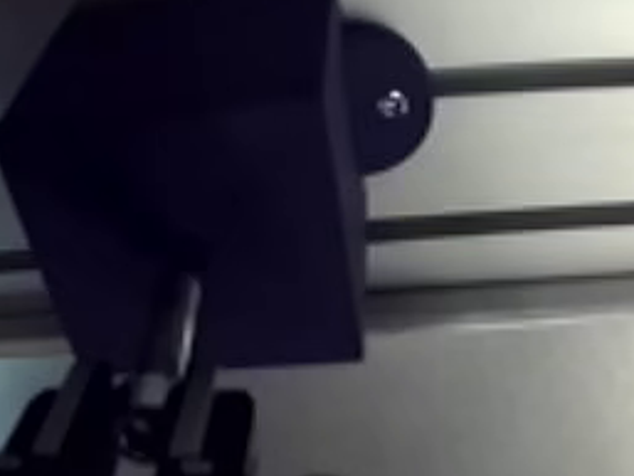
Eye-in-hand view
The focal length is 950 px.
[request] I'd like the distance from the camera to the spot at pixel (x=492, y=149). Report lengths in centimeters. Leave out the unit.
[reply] 27.5
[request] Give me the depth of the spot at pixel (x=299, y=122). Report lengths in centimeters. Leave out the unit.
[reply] 19.4
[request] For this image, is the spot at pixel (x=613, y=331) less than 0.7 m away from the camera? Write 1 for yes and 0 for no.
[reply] 1
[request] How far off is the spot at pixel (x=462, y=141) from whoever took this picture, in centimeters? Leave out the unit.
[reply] 27.4
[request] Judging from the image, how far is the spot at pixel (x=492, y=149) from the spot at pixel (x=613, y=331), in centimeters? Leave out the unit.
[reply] 7.8
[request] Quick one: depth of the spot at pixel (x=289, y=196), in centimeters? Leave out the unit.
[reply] 20.4
